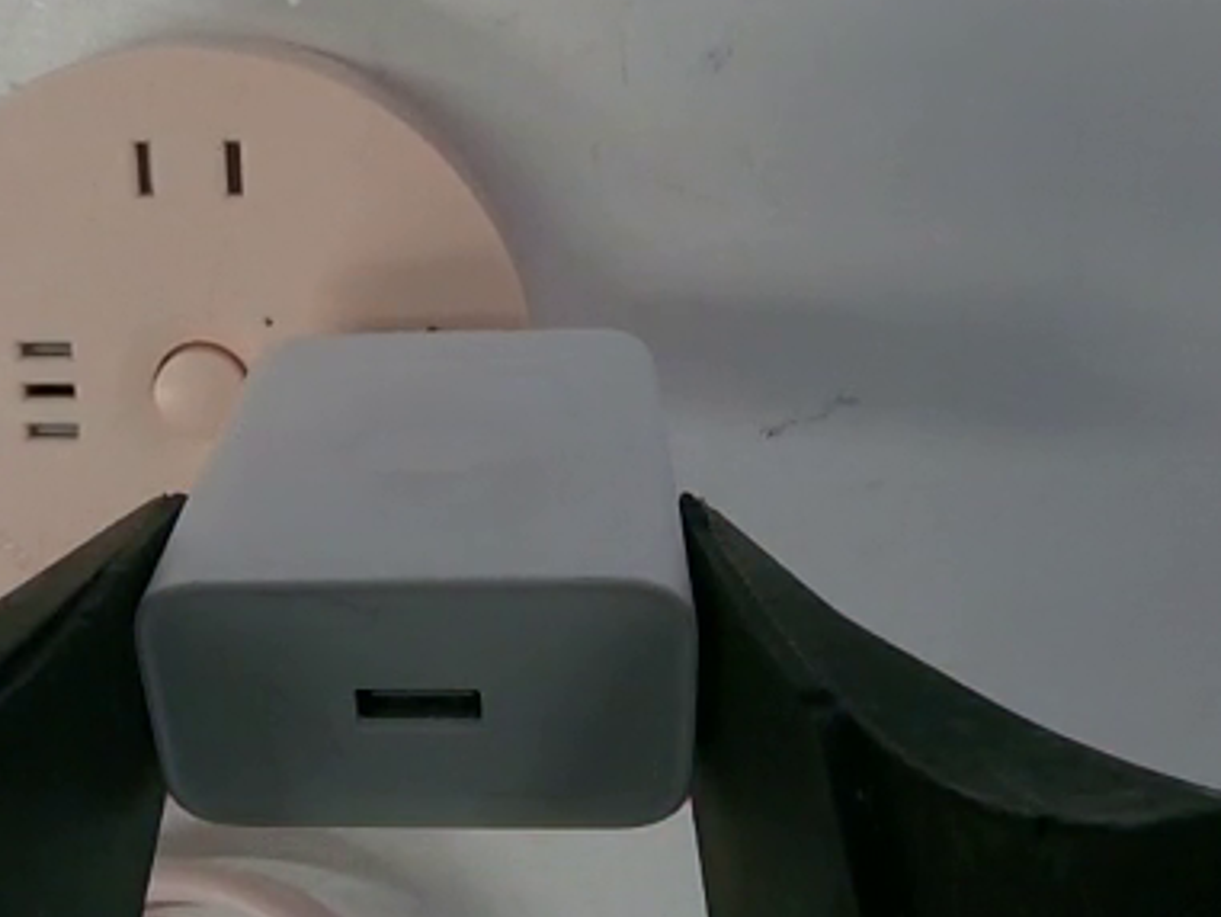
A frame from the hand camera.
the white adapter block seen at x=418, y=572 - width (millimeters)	49
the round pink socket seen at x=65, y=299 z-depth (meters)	0.183
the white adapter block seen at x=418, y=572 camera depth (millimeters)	115
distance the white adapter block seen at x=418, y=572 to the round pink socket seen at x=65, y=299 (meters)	0.092
